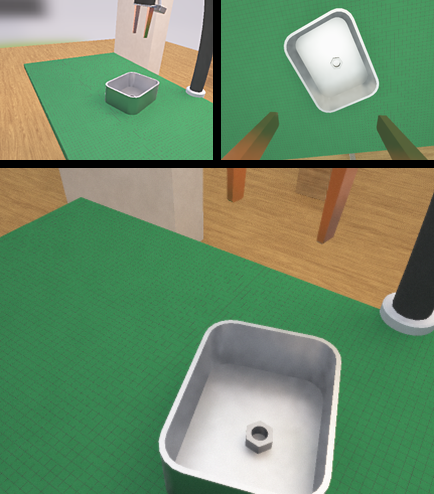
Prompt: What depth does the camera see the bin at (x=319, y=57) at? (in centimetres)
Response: around 37.9 cm

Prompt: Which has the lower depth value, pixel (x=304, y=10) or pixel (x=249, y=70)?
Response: pixel (x=304, y=10)

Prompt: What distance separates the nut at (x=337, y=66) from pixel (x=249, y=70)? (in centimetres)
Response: around 28.0 cm

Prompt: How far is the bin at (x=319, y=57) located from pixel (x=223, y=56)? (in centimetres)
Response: around 30.0 cm

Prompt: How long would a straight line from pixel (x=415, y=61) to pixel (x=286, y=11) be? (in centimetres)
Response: around 39.6 cm

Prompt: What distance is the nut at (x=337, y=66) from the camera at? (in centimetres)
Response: around 37.4 cm

